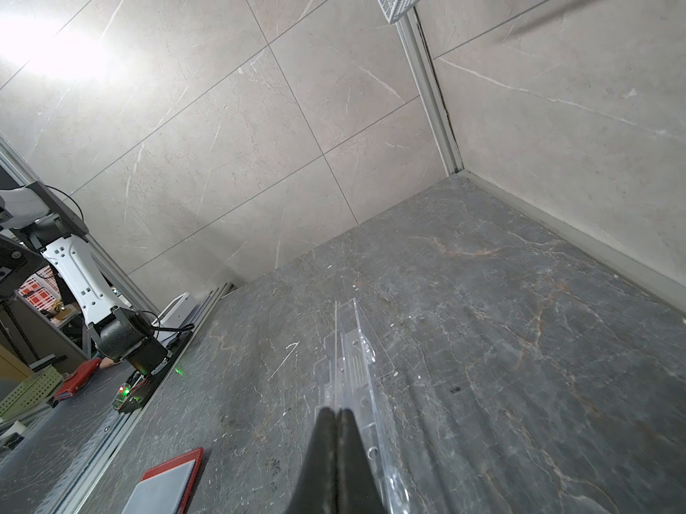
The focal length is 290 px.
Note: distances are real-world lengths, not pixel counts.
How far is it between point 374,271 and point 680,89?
1.219ft

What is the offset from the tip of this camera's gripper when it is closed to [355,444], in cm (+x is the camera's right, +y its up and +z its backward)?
(0.6, 0.4, 1.9)

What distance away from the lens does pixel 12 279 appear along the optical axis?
0.281m

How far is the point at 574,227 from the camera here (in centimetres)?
37.6

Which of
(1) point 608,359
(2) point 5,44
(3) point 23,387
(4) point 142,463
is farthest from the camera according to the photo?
(3) point 23,387

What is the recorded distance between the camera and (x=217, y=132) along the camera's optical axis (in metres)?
0.729

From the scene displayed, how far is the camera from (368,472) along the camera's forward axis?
0.065m

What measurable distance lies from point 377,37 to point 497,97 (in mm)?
357

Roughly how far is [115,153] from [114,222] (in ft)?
0.630

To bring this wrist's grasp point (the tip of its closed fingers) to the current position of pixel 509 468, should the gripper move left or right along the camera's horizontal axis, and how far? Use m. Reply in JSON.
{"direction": "right", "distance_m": 0.117}

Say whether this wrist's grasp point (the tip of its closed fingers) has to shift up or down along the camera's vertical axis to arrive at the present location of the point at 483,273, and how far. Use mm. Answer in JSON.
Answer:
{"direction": "up", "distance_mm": 31}

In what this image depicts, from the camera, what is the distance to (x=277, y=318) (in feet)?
1.797

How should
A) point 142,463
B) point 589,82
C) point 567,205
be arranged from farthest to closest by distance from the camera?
point 142,463 → point 567,205 → point 589,82

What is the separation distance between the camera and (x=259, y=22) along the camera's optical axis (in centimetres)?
63.5

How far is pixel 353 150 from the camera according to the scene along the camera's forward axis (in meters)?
0.742

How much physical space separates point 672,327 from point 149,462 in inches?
23.10

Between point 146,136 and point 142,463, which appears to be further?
point 146,136

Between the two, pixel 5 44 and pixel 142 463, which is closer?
pixel 142 463

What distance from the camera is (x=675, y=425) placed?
7.02 inches

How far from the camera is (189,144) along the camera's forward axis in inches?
29.20

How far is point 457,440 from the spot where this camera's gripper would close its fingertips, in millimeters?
185

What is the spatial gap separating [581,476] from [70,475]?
0.697 meters

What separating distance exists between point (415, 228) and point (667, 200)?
13.25 inches

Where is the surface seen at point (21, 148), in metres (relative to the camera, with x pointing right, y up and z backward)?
(-0.862, 0.273, -0.751)

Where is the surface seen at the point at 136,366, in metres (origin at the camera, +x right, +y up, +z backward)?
(-0.426, -0.211, -0.585)

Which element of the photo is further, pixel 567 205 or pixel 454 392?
pixel 567 205

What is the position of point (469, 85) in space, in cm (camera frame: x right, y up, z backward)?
(21.7, 27.7, -50.1)
